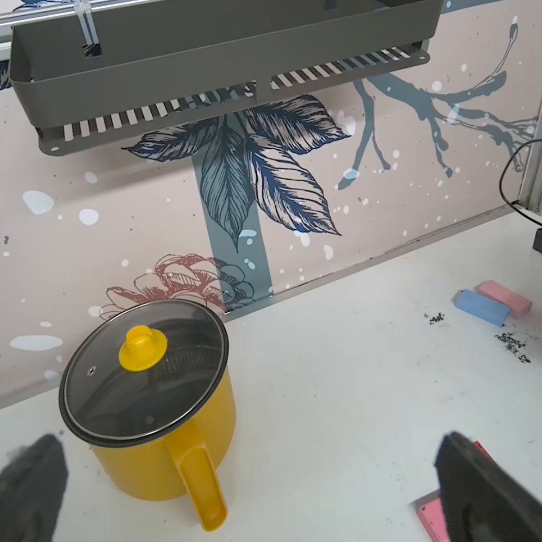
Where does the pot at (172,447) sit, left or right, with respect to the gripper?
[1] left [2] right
[1] left
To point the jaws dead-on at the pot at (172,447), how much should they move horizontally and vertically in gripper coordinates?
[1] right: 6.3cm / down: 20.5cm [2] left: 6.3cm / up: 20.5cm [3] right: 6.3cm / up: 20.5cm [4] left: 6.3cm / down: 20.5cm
[4] left: 6.3cm / down: 20.5cm
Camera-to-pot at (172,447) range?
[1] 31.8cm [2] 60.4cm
[1] 31.8cm
